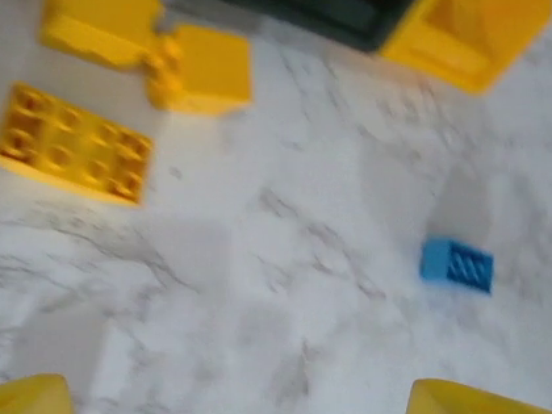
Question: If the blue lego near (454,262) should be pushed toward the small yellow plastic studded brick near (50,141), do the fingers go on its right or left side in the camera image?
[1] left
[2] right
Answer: 2

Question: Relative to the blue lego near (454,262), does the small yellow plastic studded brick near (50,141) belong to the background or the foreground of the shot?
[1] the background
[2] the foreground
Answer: 2

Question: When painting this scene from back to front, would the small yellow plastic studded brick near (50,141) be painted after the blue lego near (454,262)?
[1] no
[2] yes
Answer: 2

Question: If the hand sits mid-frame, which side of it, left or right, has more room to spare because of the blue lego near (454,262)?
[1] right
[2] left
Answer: 2

